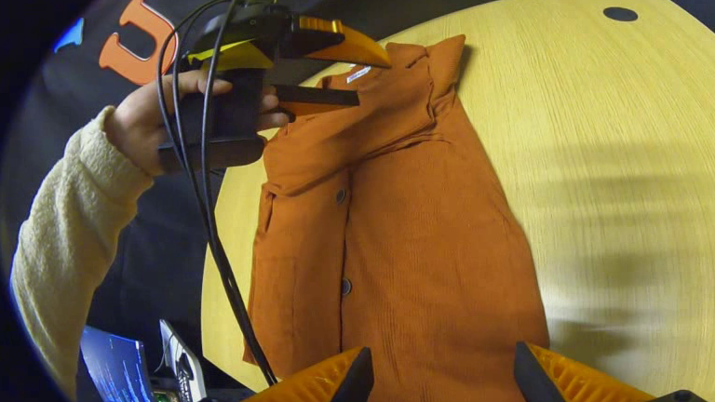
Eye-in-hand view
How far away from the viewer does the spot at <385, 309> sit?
299 millimeters
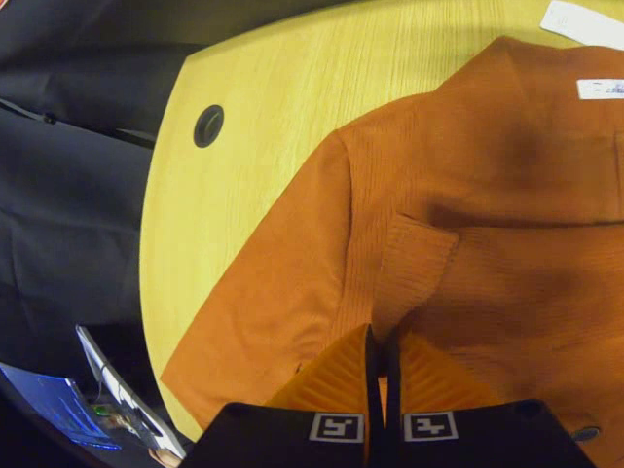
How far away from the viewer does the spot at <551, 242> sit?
137 millimeters
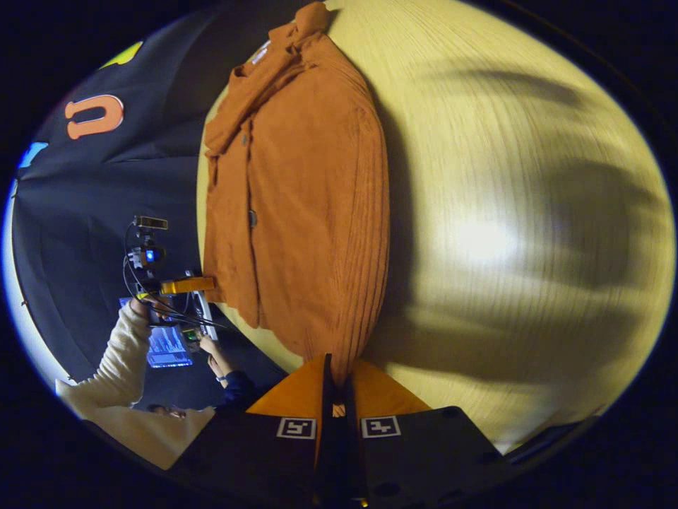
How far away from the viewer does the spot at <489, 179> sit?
86 millimeters
